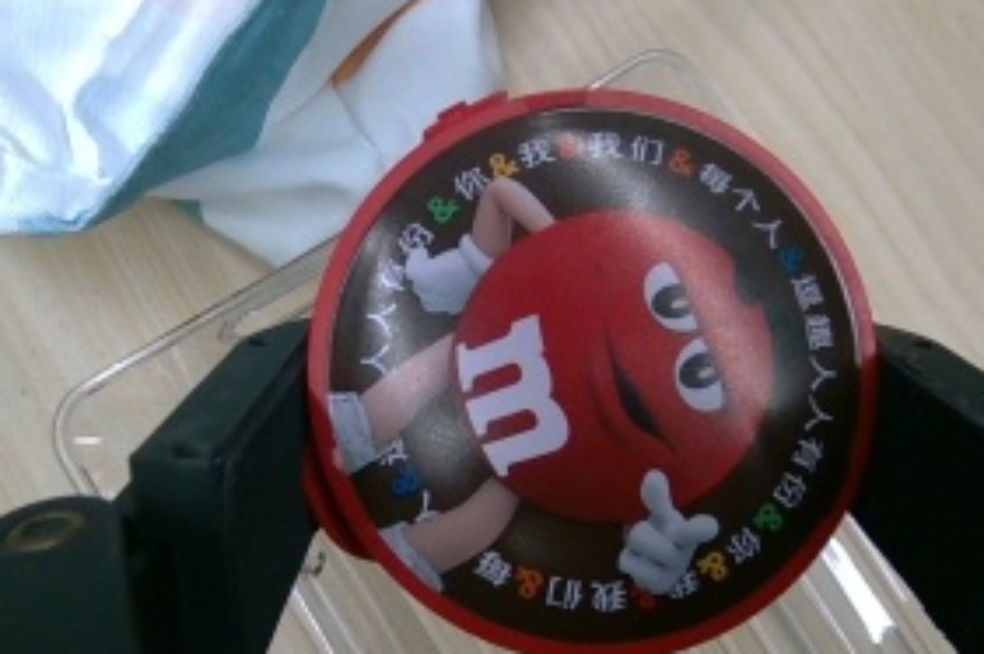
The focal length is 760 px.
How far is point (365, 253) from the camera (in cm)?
7.5
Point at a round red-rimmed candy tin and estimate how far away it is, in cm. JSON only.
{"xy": [590, 330], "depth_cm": 7.4}
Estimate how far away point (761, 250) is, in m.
0.076
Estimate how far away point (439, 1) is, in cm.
21.8
